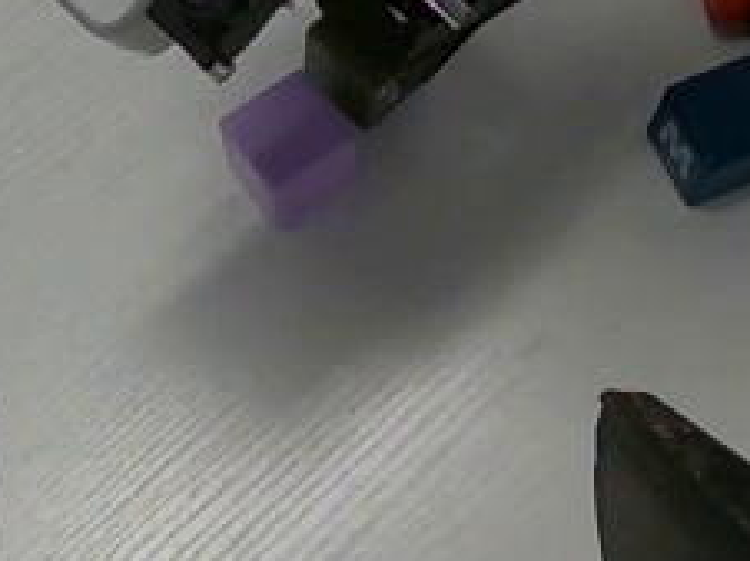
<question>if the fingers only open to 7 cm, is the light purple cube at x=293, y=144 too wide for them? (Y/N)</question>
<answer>N</answer>
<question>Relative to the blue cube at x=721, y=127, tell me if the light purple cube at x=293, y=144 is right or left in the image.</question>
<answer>left</answer>
